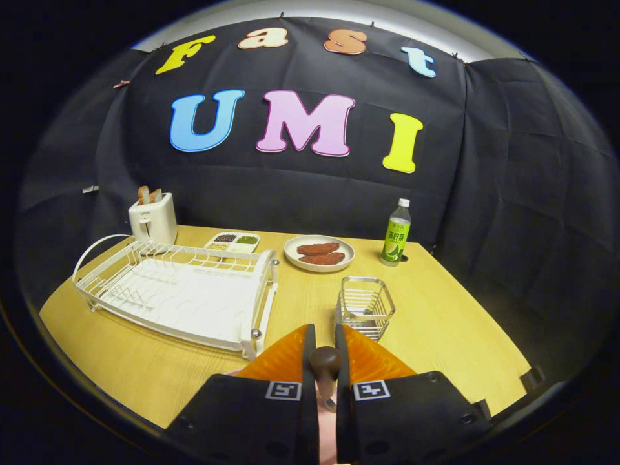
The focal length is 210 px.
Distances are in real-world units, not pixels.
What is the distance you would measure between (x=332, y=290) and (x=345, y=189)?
48.0 centimetres

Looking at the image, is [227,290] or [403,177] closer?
[227,290]

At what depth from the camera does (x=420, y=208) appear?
33.73 inches

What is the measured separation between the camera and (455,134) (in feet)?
2.366

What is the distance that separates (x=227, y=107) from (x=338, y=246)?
70.9cm

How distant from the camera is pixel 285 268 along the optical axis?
21.13 inches

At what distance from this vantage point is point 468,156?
28.65 inches

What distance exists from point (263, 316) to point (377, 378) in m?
0.310

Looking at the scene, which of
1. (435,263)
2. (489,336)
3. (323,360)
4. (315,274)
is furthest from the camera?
(435,263)

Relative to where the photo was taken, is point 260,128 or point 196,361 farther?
point 260,128

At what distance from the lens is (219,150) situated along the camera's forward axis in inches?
26.51

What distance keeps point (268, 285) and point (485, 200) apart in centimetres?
93.2

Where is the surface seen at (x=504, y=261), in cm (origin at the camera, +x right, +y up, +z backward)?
(79.6, -12.9, -58.7)

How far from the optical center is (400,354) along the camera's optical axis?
0.265 metres

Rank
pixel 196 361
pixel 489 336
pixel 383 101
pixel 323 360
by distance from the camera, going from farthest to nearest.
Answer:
pixel 383 101
pixel 489 336
pixel 196 361
pixel 323 360

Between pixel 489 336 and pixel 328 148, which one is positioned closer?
pixel 489 336

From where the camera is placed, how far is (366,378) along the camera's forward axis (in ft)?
0.228

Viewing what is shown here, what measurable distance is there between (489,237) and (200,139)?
1.254 meters

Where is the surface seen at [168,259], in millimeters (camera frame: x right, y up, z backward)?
(-398, -79, -490)

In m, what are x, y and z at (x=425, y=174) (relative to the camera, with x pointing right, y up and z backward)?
(0.496, 0.301, -0.794)

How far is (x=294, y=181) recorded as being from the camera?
0.750 meters

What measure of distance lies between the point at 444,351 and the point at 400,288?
22.5cm

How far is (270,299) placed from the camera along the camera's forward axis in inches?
15.25
